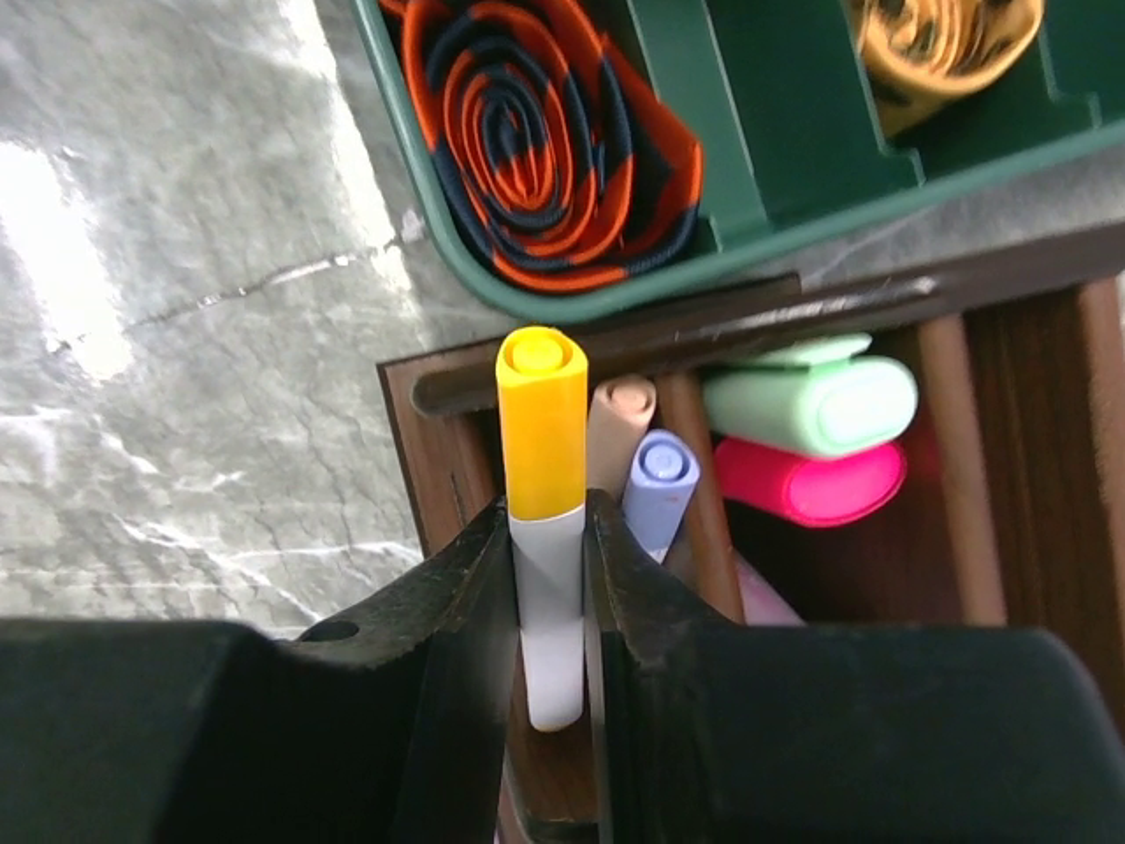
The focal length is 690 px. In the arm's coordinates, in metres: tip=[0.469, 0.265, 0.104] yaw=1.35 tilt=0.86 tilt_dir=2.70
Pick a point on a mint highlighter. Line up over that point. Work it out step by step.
Mint highlighter: at (821, 400)
Spot straight below the gripper: (497, 461)
Offset right in the image: about 0.036 m
Offset up in the image: about 0.023 m
Image right, in the arm's axes = (cos(yaw), sin(yaw)) = (cos(1.35), sin(1.35)) = (0.219, 0.976)
Image up, in the arm's axes = (-sin(yaw), cos(yaw)) = (-0.976, 0.219)
Move = offset right * image right + offset up * image up = 0.036 * (0.219, 0.976) + 0.023 * (-0.976, 0.219) = (-0.015, 0.040) m
Target = tip + move = (0.469, 0.265) + (-0.015, 0.040) = (0.454, 0.305) m
Length of the move = sqrt((-0.015)^2 + 0.040^2) = 0.043 m
Already lined up (within 0.02 m)? 0.043 >= 0.02, so no
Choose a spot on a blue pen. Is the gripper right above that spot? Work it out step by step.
Blue pen: at (665, 466)
Spot straight below the gripper: (497, 461)
Offset right in the image: about 0.016 m
Offset up in the image: about 0.011 m
Image right, in the arm's axes = (cos(yaw), sin(yaw)) = (cos(1.35), sin(1.35)) = (0.219, 0.976)
Image up, in the arm's axes = (-sin(yaw), cos(yaw)) = (-0.976, 0.219)
Move = offset right * image right + offset up * image up = 0.016 * (0.219, 0.976) + 0.011 * (-0.976, 0.219) = (-0.007, 0.018) m
Target = tip + move = (0.469, 0.265) + (-0.007, 0.018) = (0.462, 0.283) m
Length of the move = sqrt((-0.007)^2 + 0.018^2) = 0.019 m
Lined up (within 0.02 m)? 0.019 < 0.02, so yes
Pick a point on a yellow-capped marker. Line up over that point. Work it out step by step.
Yellow-capped marker: at (540, 364)
Spot straight below the gripper: (497, 461)
Offset right in the image: about -0.013 m (measured in the arm's xy plane; from this camera angle, the point appears right of the landing spot)
Offset up in the image: about 0.029 m
Image right, in the arm's axes = (cos(yaw), sin(yaw)) = (cos(1.35), sin(1.35)) = (0.219, 0.976)
Image up, in the arm's axes = (-sin(yaw), cos(yaw)) = (-0.976, 0.219)
Move = offset right * image right + offset up * image up = -0.013 * (0.219, 0.976) + 0.029 * (-0.976, 0.219) = (-0.031, -0.006) m
Target = tip + move = (0.469, 0.265) + (-0.031, -0.006) = (0.438, 0.259) m
Length of the move = sqrt((-0.031)^2 + (-0.006)^2) = 0.032 m
Already lined up (within 0.02 m)? 0.032 >= 0.02, so no
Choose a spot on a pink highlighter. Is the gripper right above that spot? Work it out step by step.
Pink highlighter: at (814, 493)
Spot straight below the gripper: (497, 461)
Offset right in the image: about 0.040 m
Offset up in the image: about 0.007 m (measured in the arm's xy plane; from this camera angle, the point appears below the landing spot)
Image right, in the arm's axes = (cos(yaw), sin(yaw)) = (cos(1.35), sin(1.35)) = (0.219, 0.976)
Image up, in the arm's axes = (-sin(yaw), cos(yaw)) = (-0.976, 0.219)
Move = offset right * image right + offset up * image up = 0.040 * (0.219, 0.976) + 0.007 * (-0.976, 0.219) = (0.002, 0.041) m
Target = tip + move = (0.469, 0.265) + (0.002, 0.041) = (0.471, 0.306) m
Length of the move = sqrt(0.002^2 + 0.041^2) = 0.041 m
Lined up (within 0.02 m)? 0.041 >= 0.02, so no
